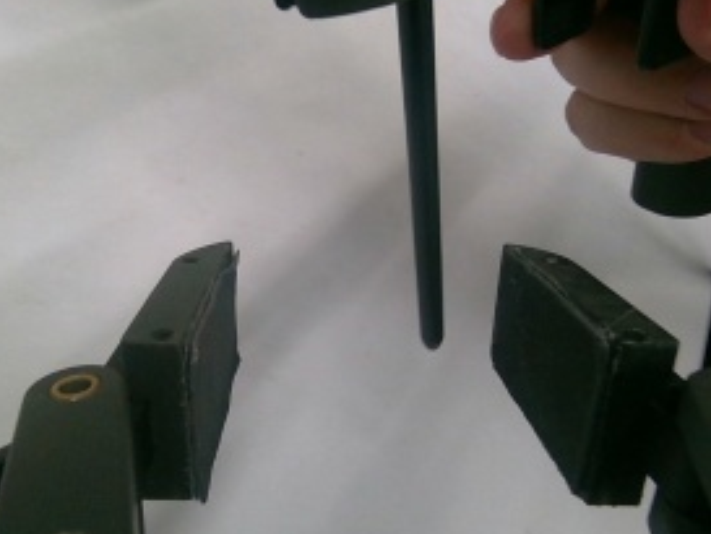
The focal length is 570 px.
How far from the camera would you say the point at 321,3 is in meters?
0.08

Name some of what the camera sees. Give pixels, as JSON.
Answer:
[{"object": "pen", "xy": [423, 191]}]

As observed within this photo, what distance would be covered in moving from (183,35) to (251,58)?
1.05 inches

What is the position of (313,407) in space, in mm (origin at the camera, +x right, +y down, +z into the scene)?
(-12, 41, 163)

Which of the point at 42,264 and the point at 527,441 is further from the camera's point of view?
the point at 527,441

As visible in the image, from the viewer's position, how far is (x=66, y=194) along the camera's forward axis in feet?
0.51

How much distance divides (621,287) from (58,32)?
0.815ft

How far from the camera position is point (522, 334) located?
0.10m

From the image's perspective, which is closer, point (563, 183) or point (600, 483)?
point (600, 483)

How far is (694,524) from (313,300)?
12.6 centimetres

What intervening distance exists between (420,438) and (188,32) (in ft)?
0.55

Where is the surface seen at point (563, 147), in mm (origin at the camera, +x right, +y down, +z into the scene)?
(105, -61, 298)

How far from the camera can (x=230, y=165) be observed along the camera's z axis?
0.19 meters

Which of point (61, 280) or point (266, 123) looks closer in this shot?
point (61, 280)

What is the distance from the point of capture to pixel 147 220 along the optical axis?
165 mm

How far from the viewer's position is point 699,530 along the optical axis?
0.07 meters

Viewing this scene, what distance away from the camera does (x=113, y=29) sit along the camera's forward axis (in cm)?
19.4

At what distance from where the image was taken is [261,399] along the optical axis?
156mm
